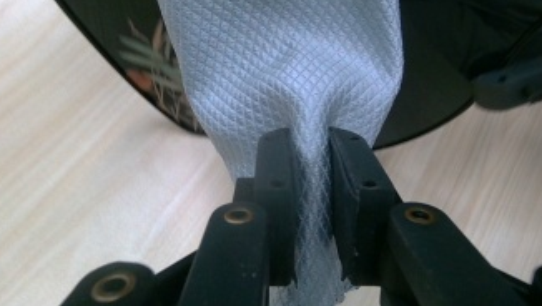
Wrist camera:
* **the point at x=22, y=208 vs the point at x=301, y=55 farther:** the point at x=22, y=208
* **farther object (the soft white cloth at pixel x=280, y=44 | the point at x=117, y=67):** the point at x=117, y=67
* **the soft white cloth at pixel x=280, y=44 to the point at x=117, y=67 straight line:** 4.5 in
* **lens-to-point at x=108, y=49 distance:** 6.4 in
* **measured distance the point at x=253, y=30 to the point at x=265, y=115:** 0.9 in
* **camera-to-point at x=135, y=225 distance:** 8.3 in
